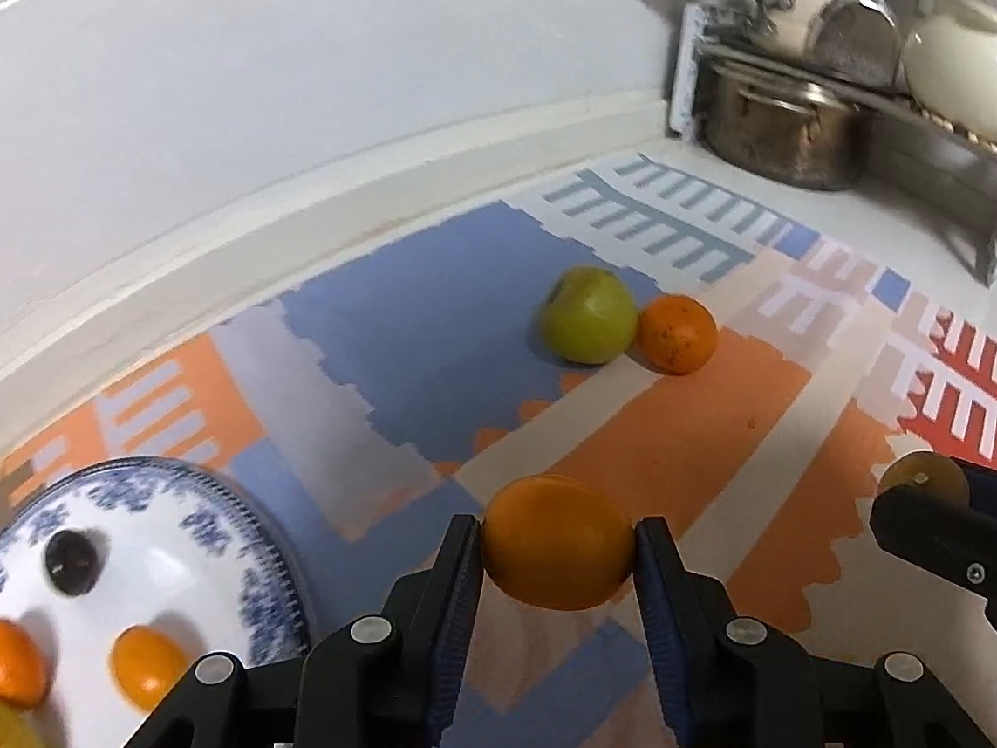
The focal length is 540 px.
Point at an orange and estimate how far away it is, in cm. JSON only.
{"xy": [556, 544], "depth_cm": 11.1}
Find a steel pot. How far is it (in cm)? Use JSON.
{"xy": [774, 126], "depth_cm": 45.2}
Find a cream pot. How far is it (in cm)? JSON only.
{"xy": [958, 75], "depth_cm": 30.5}
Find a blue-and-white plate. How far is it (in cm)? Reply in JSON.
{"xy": [193, 564], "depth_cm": 16.9}
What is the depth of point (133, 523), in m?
0.18
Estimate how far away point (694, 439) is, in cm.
23.9
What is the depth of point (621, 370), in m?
0.27
